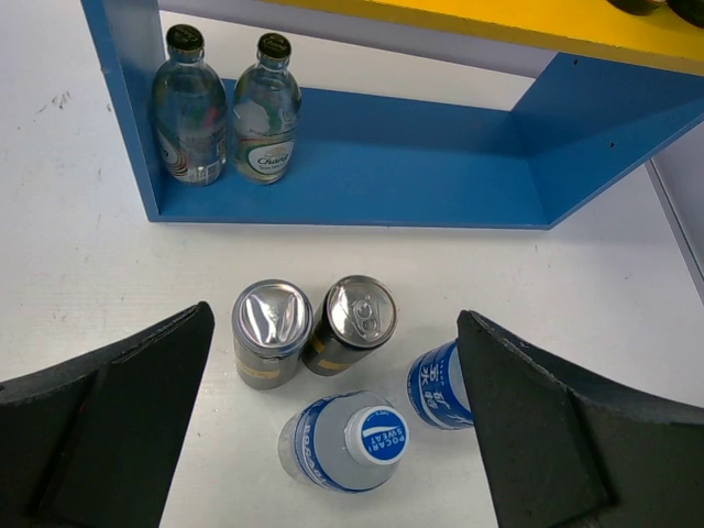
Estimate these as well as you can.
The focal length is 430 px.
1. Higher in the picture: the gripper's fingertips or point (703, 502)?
The gripper's fingertips.
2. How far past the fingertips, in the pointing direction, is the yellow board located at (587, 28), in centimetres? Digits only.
25.3
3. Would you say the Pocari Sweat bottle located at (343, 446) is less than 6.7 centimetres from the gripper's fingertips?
No.
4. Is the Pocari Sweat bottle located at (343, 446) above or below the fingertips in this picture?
Below.
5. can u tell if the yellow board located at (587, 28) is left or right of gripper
right
